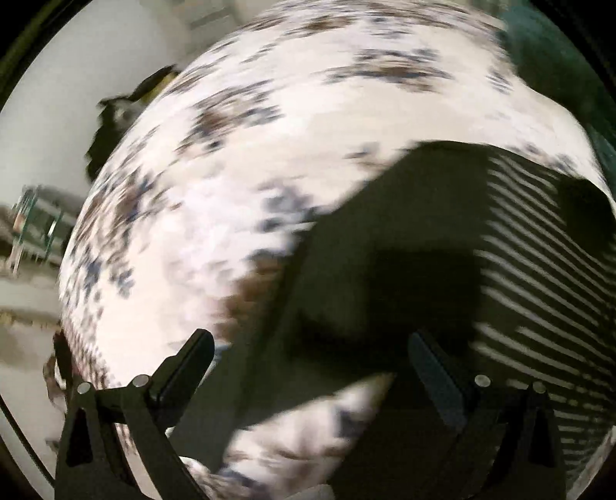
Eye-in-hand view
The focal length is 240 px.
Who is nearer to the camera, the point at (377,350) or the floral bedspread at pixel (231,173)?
point at (377,350)
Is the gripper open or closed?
It is open.
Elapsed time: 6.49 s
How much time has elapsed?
The elapsed time is 6.49 s.
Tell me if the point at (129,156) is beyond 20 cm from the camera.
yes
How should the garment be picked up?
Pinch a fold of the fabric gently and lift it slowly so the bedding underneath isn't caught.
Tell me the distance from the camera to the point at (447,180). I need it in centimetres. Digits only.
23.3
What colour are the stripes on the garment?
The stripes are white or light grey.
